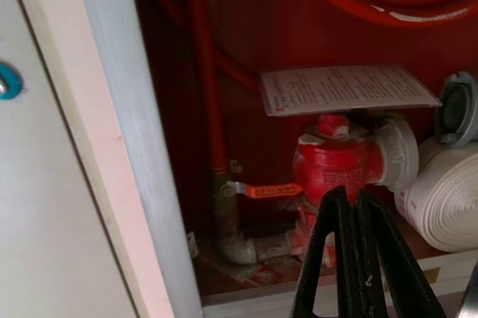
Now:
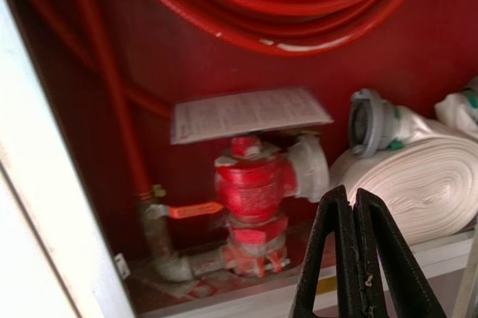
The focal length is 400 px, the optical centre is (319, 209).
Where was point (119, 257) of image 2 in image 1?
[190, 235]
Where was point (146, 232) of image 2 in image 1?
[216, 210]
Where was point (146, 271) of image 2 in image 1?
[207, 251]
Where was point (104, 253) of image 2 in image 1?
[179, 230]
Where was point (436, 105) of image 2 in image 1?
out of view
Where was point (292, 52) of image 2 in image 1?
[404, 22]
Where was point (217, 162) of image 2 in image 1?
[300, 141]
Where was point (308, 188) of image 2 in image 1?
[394, 176]
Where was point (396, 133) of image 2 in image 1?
out of view
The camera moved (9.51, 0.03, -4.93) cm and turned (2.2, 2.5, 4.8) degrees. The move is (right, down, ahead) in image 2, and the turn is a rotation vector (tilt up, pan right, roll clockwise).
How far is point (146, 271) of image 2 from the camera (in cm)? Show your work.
In image 1: (207, 251)
Lens distortion: small
With the camera's turn undone = (207, 251) rotated by (-2.2, -2.5, -4.8) degrees = (192, 277)
Disparity in x = 192 - 146 = 46 px
Pixels from centre = 192 - 319 = -127 px
Depth = (focal length * move right - pixels from centre * move ahead) / disparity = (400 * 9.51 - (-127) * (-4.93)) / 46 = (3804 - 626.11) / 46 = 3177.89 / 46 = 69.1 cm
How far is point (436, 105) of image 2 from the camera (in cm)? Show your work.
In image 1: out of view, so can't triangulate
Depth by eye: about 74.3 cm
